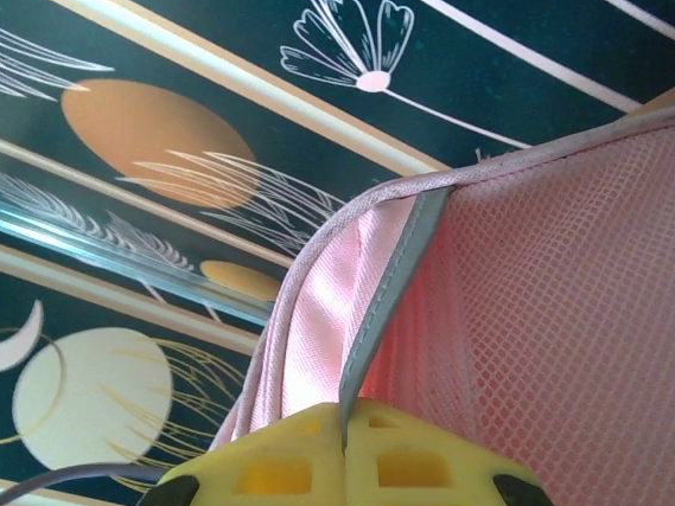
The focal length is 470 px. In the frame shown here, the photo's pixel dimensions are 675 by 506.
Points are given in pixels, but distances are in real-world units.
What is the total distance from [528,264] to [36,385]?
88.7cm

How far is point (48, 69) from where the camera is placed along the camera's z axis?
1.477ft

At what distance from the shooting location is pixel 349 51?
349 millimetres

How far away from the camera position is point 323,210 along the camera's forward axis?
0.573m

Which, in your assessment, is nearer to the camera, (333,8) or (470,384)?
(470,384)

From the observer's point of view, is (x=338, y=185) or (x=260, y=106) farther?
(x=338, y=185)

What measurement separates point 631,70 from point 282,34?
9.56 inches

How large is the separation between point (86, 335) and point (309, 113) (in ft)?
2.169

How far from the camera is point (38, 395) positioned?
0.783 m

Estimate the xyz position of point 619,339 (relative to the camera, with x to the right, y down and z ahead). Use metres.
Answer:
(0.081, 0.025, 0.133)

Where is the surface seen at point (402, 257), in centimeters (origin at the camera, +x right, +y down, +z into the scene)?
(1.6, 0.1, 11.3)

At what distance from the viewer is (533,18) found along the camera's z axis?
0.292 metres

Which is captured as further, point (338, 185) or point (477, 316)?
point (338, 185)

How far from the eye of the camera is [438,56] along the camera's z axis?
13.13 inches

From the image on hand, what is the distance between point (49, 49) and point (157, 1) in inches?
5.90

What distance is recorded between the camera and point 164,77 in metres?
0.423

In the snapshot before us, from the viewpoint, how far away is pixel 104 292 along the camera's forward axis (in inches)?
34.38
